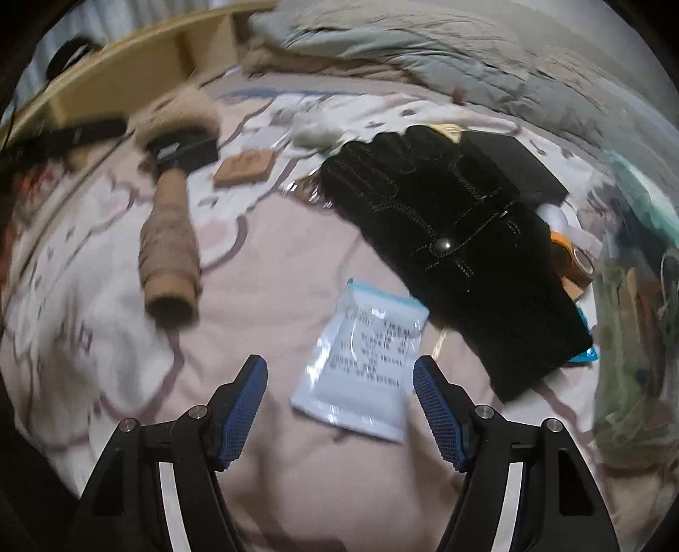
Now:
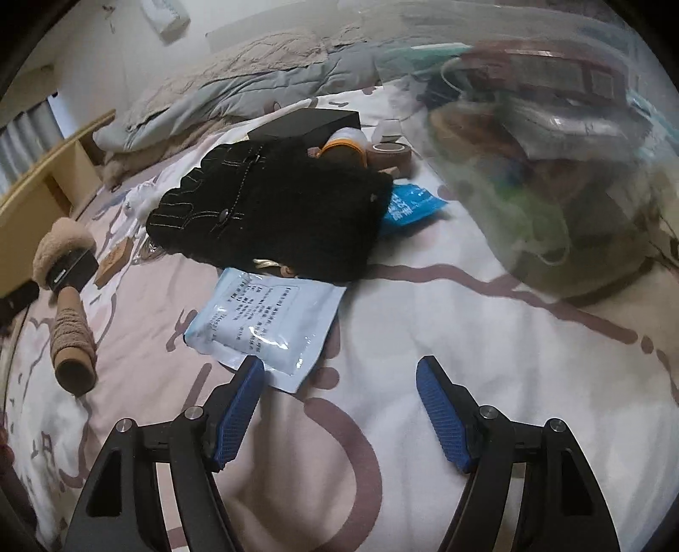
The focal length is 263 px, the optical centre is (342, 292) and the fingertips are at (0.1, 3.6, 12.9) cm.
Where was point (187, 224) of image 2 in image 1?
[384, 209]
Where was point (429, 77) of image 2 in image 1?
[649, 241]
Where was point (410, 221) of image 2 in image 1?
[575, 361]
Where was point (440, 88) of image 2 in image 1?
[651, 261]
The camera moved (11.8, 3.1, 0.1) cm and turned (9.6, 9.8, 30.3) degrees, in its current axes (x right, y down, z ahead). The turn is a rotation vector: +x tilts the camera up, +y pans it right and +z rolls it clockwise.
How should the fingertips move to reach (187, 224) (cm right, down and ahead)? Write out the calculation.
Match in image 1: (384, 209)
Lens distortion: too large to triangulate
Depth by eye ≈ 21.0 cm
Right of the camera ≈ -14.5 cm
Down from the camera ≈ -6.3 cm
Offset = (right, down, depth) - fingertips = (-14.5, -6.3, 21.0) - (0.1, 3.6, 12.9) = (-14.6, -9.9, 8.1) cm
Is that point where the fingertips would close? no
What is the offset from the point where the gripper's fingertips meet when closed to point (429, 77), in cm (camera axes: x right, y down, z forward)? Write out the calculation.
Match in image 1: (649, 241)
Lens distortion: too large to triangulate
Depth by eye ≈ 14.7 cm
Right of the camera ≈ 7.0 cm
Down from the camera ≈ -17.1 cm
Offset = (right, down, depth) - fingertips = (7.0, -17.1, 14.7) - (0.1, 3.6, 12.9) = (6.9, -20.7, 1.8) cm
Is that point where the fingertips would close? no
